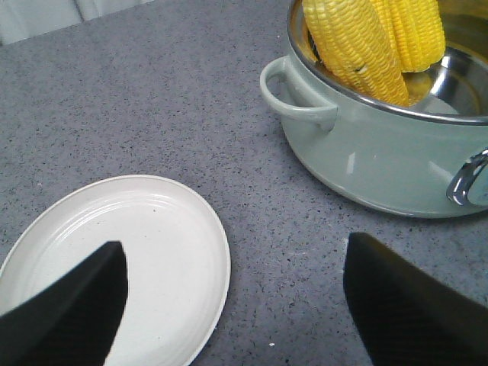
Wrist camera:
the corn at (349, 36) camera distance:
26 cm
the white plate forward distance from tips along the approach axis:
21 cm
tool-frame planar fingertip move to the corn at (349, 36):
Right 8 cm and up 6 cm
